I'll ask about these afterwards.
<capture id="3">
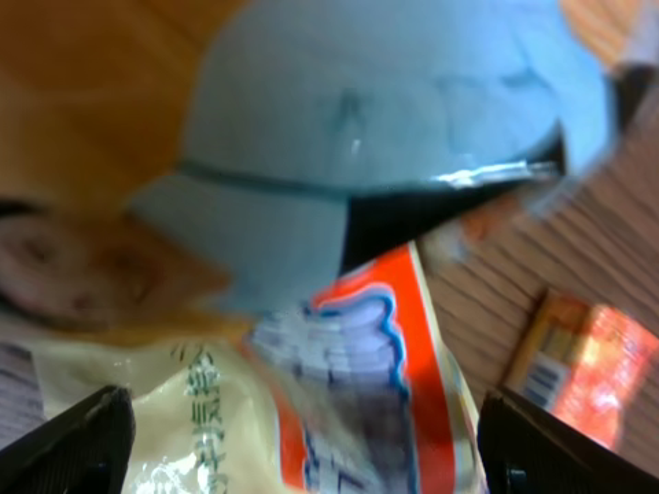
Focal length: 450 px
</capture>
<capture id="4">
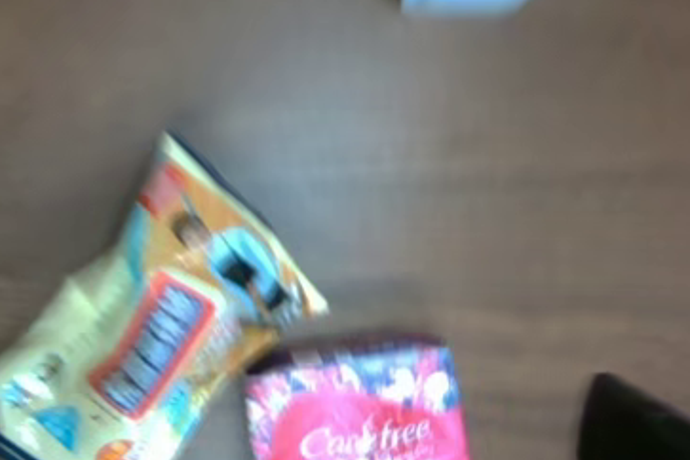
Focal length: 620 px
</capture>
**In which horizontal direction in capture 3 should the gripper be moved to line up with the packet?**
right

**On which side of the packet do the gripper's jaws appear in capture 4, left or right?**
right

